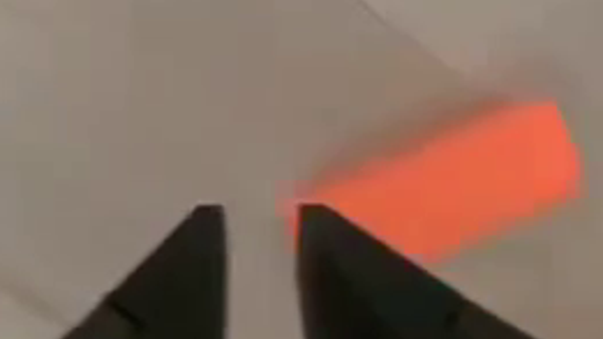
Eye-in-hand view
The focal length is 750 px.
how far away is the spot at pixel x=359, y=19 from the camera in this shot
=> That's 15.4 centimeters.
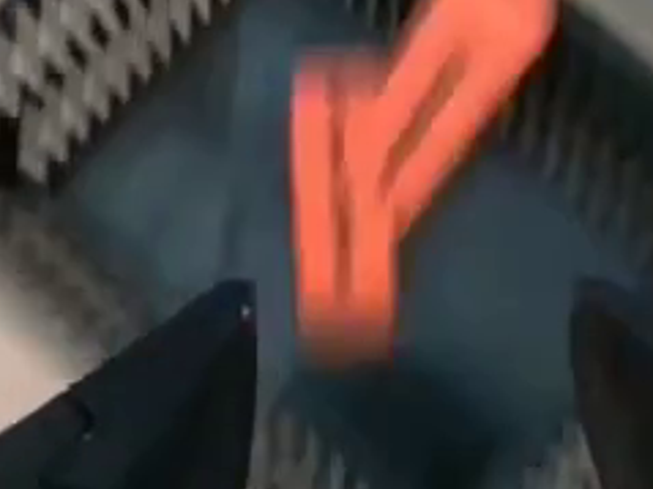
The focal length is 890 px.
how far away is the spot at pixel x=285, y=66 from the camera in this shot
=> That's 21.5 centimeters.
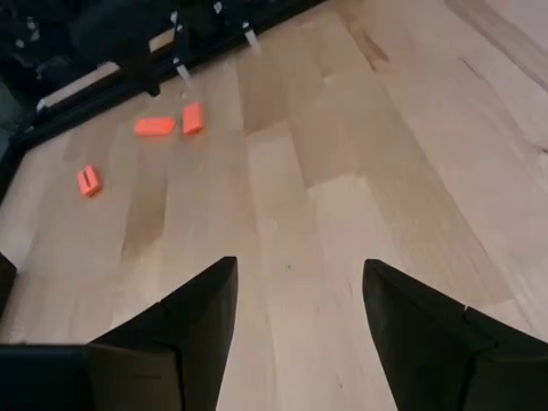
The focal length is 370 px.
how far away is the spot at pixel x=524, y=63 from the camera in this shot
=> That's 29.8 centimeters.
